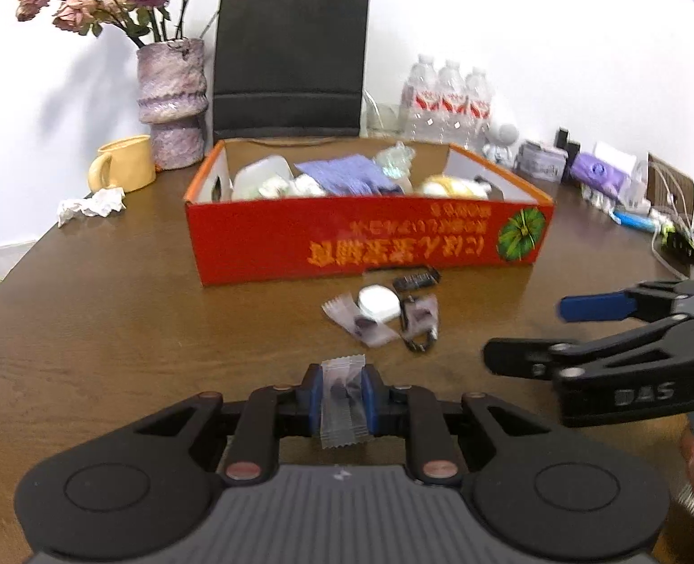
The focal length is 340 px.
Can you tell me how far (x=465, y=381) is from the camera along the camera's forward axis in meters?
0.192

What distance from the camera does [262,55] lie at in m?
0.450

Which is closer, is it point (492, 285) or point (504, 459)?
point (504, 459)

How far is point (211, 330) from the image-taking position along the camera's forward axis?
0.702 ft

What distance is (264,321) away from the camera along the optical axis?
0.739 ft

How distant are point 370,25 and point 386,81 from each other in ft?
0.426

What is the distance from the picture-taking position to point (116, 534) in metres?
0.032

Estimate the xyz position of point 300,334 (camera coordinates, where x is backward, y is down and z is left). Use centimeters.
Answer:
(-21.8, 3.5, 3.1)

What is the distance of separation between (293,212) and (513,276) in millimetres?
214

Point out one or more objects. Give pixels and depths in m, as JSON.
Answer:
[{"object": "bench", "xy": [119, 326], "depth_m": 0.206}, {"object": "red box", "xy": [367, 241], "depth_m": 0.259}]

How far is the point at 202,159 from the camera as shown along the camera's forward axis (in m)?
0.575

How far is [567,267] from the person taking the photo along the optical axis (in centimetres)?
32.9

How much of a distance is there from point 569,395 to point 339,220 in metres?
0.189

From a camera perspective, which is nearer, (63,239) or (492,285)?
(492,285)

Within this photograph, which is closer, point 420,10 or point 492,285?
point 492,285

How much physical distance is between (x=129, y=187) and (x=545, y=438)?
1.865 feet

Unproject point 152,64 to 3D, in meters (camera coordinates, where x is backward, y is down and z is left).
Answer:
(-0.402, -0.364, 0.320)

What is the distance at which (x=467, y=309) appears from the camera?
25.2 cm
